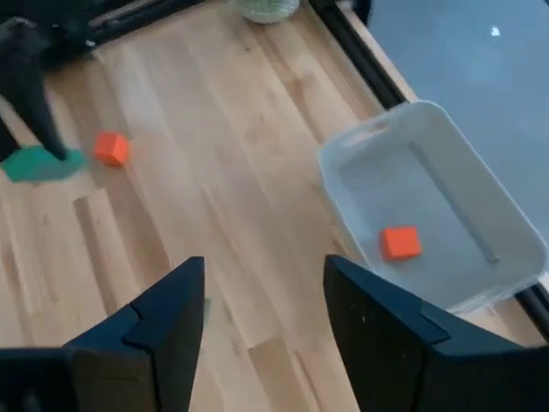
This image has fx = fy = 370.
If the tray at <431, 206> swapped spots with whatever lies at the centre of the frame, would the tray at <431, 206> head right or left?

left

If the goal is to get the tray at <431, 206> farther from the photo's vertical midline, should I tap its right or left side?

left

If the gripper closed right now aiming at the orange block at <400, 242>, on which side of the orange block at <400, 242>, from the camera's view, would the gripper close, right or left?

left

